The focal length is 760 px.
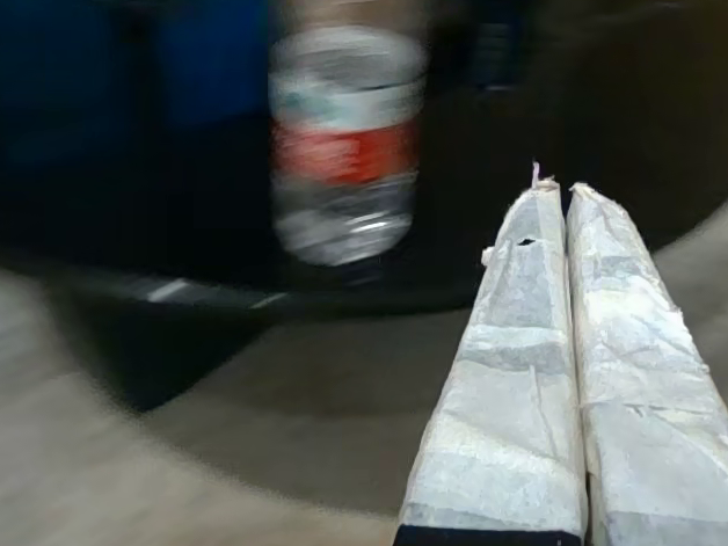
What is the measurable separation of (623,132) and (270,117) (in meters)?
0.278

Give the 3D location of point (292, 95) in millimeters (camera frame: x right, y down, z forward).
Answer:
(-33, -87, 376)

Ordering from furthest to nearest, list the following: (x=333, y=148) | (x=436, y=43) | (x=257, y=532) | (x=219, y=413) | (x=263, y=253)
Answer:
1. (x=219, y=413)
2. (x=257, y=532)
3. (x=436, y=43)
4. (x=263, y=253)
5. (x=333, y=148)

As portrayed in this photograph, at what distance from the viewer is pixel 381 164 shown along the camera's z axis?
16.13 inches

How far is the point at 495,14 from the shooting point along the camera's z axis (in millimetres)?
729

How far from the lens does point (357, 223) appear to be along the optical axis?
43.7 cm

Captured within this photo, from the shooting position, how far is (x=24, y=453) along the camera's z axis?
0.866 meters

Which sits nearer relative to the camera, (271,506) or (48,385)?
(271,506)

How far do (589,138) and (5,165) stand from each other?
409mm

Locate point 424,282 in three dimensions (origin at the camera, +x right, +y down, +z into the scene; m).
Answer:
(0.038, 0.006, 0.450)

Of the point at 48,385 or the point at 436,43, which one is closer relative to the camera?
the point at 436,43

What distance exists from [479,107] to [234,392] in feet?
1.605

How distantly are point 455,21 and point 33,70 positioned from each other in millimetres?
357

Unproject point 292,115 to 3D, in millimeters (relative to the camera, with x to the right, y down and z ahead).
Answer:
(-34, -79, 384)

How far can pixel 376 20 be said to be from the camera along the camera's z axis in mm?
360

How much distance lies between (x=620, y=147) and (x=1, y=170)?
432 mm

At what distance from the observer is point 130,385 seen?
85.6 cm

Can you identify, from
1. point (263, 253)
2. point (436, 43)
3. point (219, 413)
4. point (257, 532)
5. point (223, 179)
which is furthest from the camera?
point (219, 413)

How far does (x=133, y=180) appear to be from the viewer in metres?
0.513

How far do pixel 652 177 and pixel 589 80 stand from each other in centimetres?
14.7

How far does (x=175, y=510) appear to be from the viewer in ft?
2.685

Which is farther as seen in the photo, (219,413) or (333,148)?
(219,413)

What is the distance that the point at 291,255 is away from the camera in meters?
0.464
